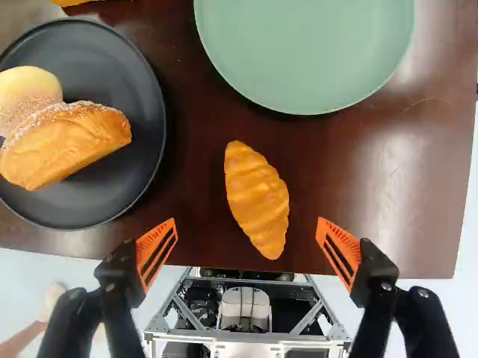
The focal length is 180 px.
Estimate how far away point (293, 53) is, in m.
0.213
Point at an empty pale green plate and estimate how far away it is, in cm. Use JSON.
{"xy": [306, 56], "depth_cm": 21.3}
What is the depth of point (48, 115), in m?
0.161
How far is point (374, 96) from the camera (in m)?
0.220
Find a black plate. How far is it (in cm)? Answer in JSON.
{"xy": [74, 212], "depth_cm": 22.5}
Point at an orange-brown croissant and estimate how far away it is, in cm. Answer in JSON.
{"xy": [257, 200], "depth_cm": 18.4}
